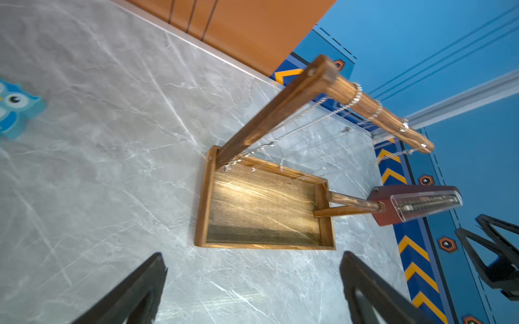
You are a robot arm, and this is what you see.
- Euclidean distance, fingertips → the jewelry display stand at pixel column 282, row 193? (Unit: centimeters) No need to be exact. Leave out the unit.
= 31
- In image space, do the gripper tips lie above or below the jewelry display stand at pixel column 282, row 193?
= below
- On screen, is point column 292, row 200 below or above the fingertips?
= above
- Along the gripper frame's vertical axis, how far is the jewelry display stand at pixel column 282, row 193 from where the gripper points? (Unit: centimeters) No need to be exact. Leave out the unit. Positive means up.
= -16
